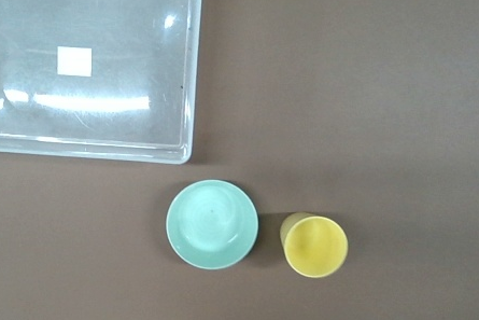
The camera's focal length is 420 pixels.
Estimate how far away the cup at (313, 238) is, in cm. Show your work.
Physical size ≈ 8.7 cm
Edge pixels: (313, 214), (313, 277)
Size in the image = 277 − 214 = 63 px
Depth = focal length × physical size / size in the image = 420 × 8.7 / 63 = 58.0 cm
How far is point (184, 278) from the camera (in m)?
0.605
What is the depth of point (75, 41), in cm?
54.6
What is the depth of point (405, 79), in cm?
55.3
